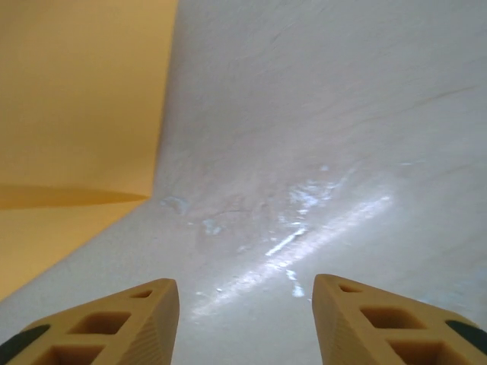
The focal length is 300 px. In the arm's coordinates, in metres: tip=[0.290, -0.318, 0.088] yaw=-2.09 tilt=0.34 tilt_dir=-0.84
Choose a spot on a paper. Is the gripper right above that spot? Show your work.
Paper: at (84, 64)
Where the gripper would land: (228, 224)
Gap right in the image ≈ -0.071 m
Gap up in the image ≈ 0.084 m
Image right, in the arm's axes = (cos(yaw), sin(yaw)) = (cos(-2.09), sin(-2.09)) = (-0.496, -0.868)
Image up, in the arm's axes = (-sin(yaw), cos(yaw)) = (0.868, -0.496)
Move = gap right * image right + gap up * image up = -0.071 * (-0.496, -0.868) + 0.084 * (0.868, -0.496) = (0.108, 0.020) m
Goal = tip + move = (0.290, -0.318) + (0.108, 0.020) = (0.398, -0.298) m
Length of the move = sqrt(0.108^2 + 0.020^2) = 0.110 m
Lined up (within 0.02 m)? 0.110 >= 0.02, so no
